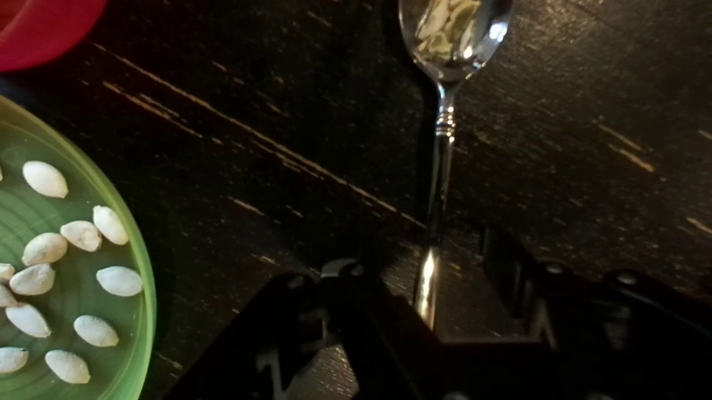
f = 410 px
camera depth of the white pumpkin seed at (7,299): 17 cm
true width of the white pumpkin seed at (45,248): 2 cm
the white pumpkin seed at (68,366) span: 2 cm
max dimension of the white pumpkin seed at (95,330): 2 cm
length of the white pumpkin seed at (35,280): 2 cm
